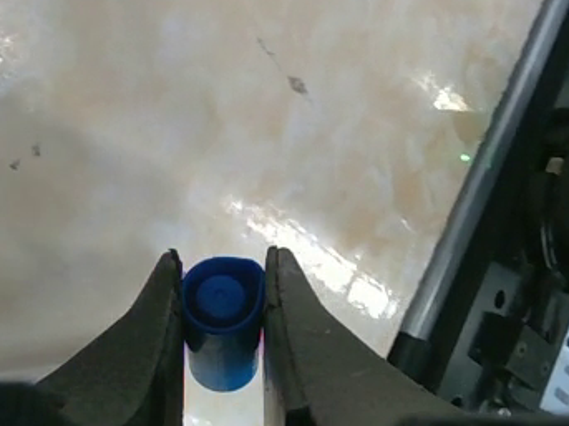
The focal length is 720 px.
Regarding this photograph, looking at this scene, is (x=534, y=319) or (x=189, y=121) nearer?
(x=189, y=121)

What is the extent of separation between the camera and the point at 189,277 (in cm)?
12.7

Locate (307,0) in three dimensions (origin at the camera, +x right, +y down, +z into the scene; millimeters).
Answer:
(6, -57, 191)

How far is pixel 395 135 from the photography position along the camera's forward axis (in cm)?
22.5

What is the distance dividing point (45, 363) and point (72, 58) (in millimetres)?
67

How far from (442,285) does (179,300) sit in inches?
5.94

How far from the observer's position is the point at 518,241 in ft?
0.861

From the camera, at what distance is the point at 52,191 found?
15.1 cm

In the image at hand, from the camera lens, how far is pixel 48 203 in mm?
151

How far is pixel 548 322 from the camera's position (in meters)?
0.276

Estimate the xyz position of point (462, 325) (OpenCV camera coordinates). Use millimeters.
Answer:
(59, 37, 248)

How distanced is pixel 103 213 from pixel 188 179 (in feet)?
0.079

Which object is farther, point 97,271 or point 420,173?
point 420,173

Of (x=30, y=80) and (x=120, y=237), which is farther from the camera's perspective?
(x=120, y=237)

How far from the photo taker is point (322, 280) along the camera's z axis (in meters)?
0.213

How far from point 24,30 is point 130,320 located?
0.071 metres

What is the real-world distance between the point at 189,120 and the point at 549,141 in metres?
0.147

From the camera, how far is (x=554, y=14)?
273 millimetres

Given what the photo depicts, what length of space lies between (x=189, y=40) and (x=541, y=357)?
7.27 inches

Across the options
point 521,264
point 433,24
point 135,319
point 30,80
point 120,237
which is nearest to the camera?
point 135,319

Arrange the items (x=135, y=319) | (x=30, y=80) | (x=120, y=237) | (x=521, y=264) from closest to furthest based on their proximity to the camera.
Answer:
(x=135, y=319) → (x=30, y=80) → (x=120, y=237) → (x=521, y=264)

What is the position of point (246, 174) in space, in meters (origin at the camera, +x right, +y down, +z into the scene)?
(-0.010, -0.010, 0.187)

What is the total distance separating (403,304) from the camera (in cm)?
24.2
